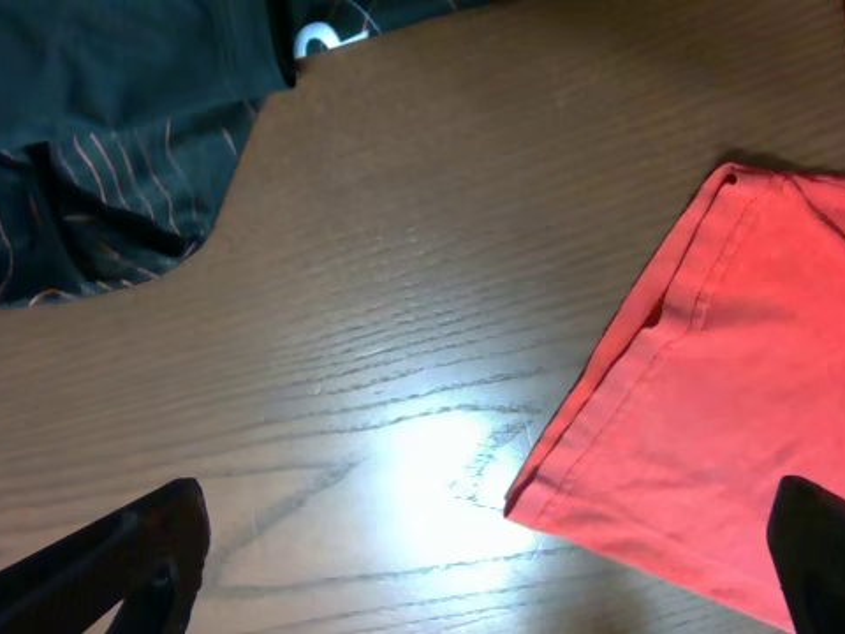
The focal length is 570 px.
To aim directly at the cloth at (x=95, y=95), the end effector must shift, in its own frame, up.
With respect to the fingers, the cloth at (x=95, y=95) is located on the left.
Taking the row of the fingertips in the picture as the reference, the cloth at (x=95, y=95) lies above it.
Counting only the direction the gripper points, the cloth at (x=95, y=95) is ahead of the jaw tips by 17.2 cm.
